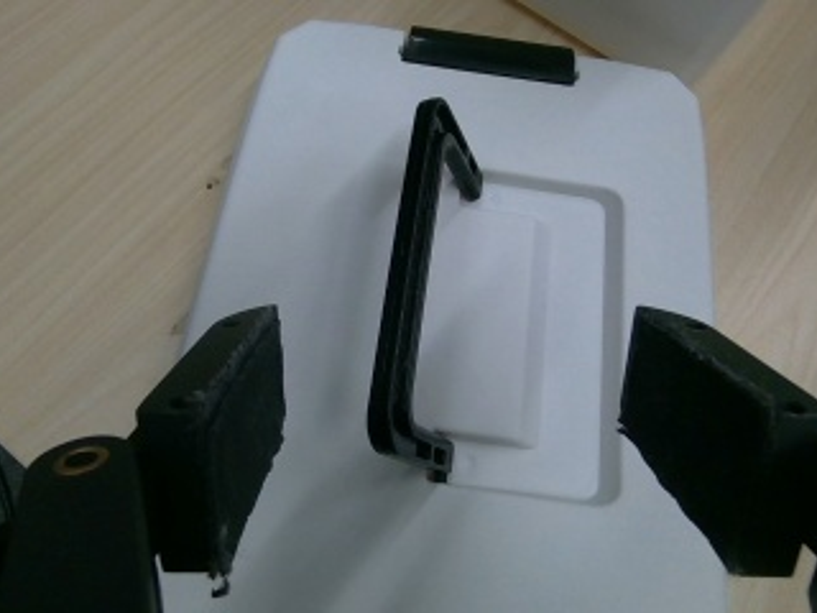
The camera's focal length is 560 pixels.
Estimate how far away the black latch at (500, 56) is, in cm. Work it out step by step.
Real span ≈ 6.6 cm
Opposite edges: (405, 43), (572, 67)
Span in the image = √((572 - 405)² + (67 - 43)²) = 169 px
Depth = focal length · real span / span in the image = 560 · 6.6 / 169 = 21.9 cm
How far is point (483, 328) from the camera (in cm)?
18.4
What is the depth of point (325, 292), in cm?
18.6
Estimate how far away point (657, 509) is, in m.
0.17
